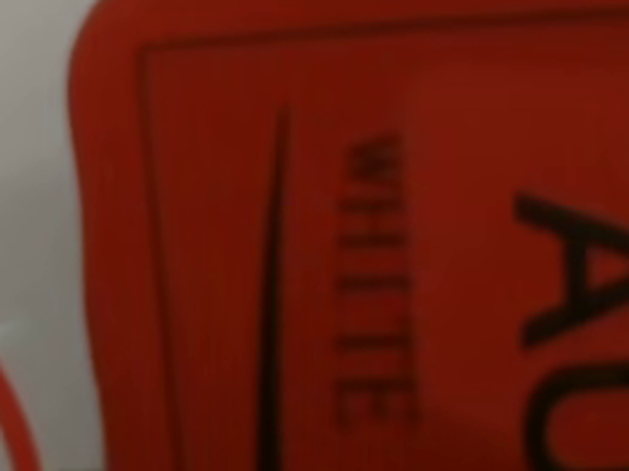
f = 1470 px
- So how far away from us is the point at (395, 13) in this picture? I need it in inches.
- Looks like 4.0 in.
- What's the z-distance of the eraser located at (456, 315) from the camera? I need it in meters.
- Estimated at 0.106 m.
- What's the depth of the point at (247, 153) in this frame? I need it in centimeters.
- Its depth is about 10.4 cm.
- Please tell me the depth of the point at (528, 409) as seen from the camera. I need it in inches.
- Maybe 4.2 in.
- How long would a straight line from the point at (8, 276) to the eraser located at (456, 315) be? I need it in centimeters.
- approx 4.6 cm
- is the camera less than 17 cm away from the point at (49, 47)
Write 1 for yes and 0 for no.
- 1
